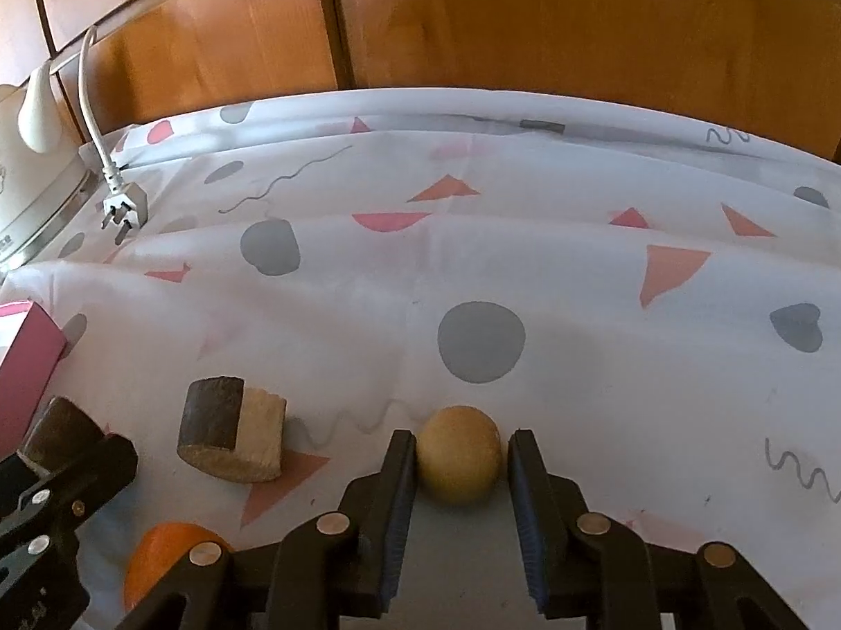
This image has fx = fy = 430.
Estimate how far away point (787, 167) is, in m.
0.21
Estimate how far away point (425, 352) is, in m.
0.15
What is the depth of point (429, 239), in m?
0.16
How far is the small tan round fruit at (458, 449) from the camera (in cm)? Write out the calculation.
Actual size ≈ 2.7 cm
Opposite edges: (454, 406), (464, 503)
Size in pixels = sqrt((464 - 454)^2 + (503 - 406)^2) = 98 px
Distance = focal length * actual size / size in pixels = 430 * 2.7 / 98 = 11.8 cm
